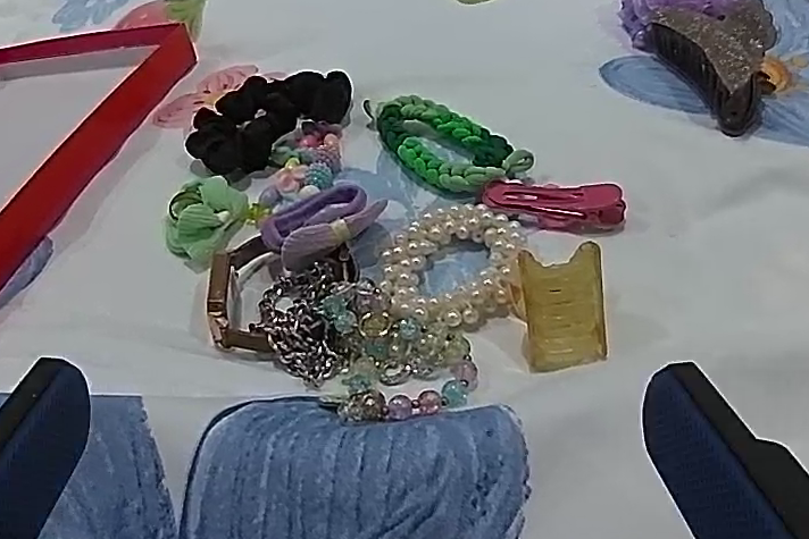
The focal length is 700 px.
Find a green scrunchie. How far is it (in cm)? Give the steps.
Location: (205, 210)
Endpoints: (171, 251), (230, 185)
Apparent size = √((230 − 171)² + (251 − 185)²) = 89 px
Physical size ≈ 4.1 cm
Distance = focal length × physical size ÷ apparent size = 700 × 4.1 ÷ 89 = 32.2 cm
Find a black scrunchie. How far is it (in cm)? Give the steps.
Location: (230, 139)
Endpoints: (196, 159), (342, 72)
Apparent size = √((342 − 196)² + (159 − 72)²) = 170 px
Physical size ≈ 8.7 cm
Distance = focal length × physical size ÷ apparent size = 700 × 8.7 ÷ 170 = 35.8 cm
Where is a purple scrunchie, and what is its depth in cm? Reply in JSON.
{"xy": [305, 230], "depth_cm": 27.1}
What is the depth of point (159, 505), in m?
0.183
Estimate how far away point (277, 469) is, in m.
0.182
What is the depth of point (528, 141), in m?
0.320
